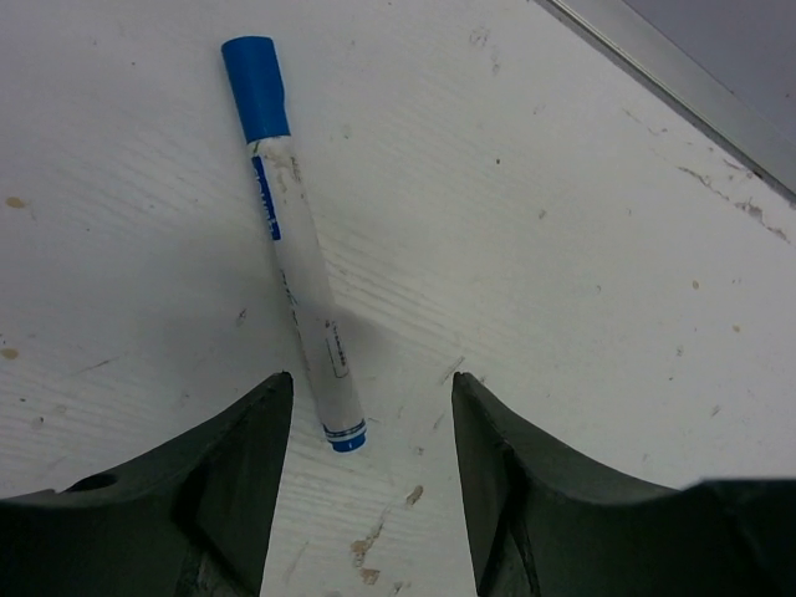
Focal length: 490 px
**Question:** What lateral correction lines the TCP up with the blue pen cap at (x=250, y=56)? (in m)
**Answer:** Close to 0.039 metres to the left.

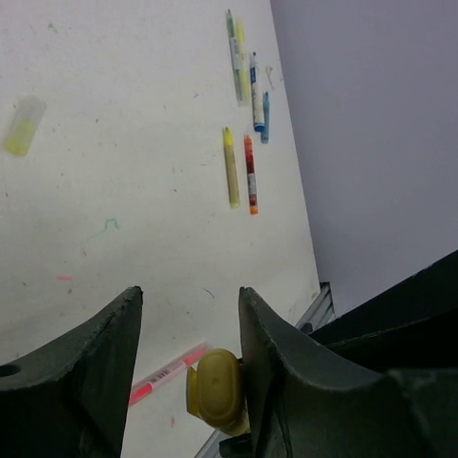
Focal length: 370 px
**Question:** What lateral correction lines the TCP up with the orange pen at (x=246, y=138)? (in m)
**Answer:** Close to 0.056 metres to the right.

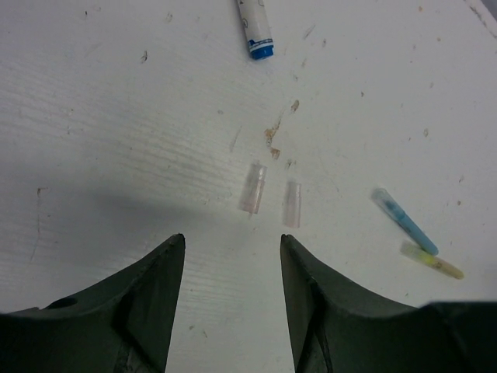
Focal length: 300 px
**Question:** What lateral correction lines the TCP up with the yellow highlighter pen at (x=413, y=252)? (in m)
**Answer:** Close to 0.175 metres to the right.

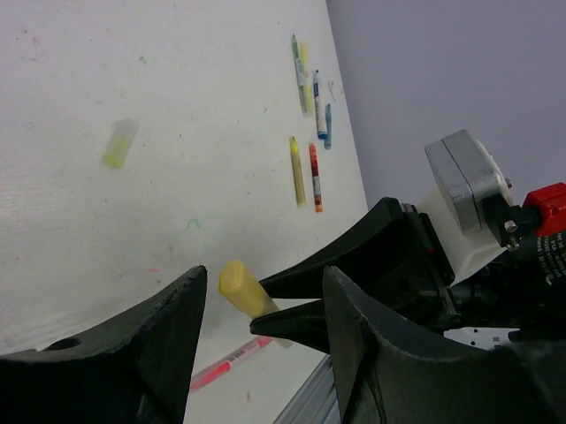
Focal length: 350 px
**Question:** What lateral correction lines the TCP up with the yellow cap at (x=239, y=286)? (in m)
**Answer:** Close to 0.021 metres to the left.

